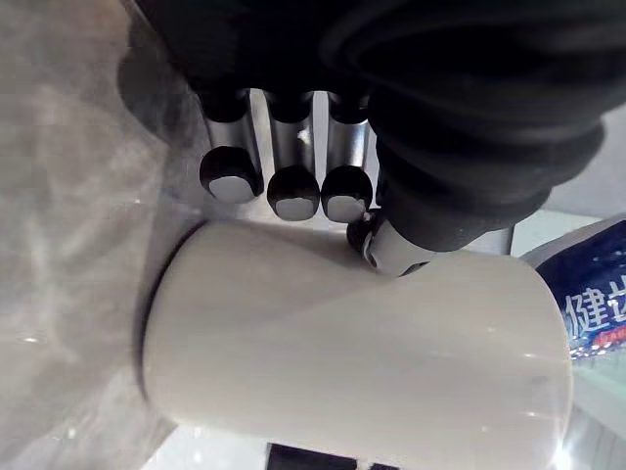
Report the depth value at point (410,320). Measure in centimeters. 9.1
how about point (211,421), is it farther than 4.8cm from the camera Yep.
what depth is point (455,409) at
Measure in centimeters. 9.0
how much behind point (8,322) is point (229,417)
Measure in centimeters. 3.5
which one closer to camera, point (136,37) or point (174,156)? point (136,37)
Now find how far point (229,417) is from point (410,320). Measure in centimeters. 6.9
